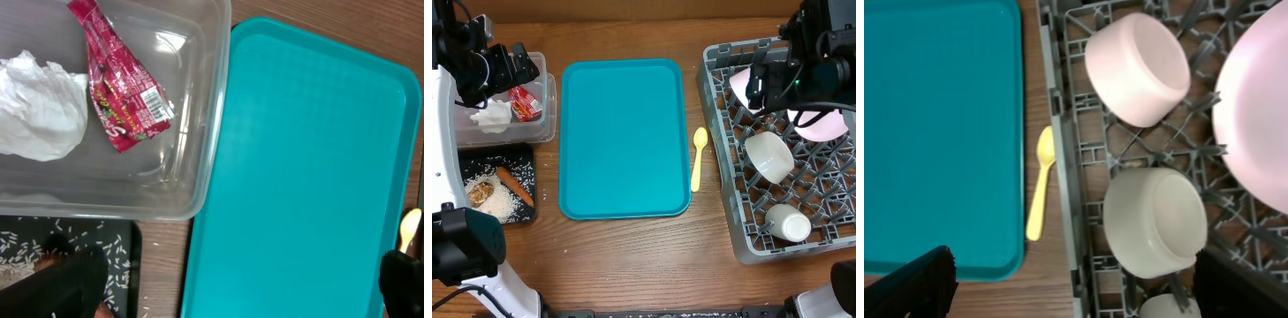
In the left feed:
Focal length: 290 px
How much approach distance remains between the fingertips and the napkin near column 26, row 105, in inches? ~6.4 in
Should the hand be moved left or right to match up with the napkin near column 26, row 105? left
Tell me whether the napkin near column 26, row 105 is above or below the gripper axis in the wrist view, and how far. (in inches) 0.3 in up
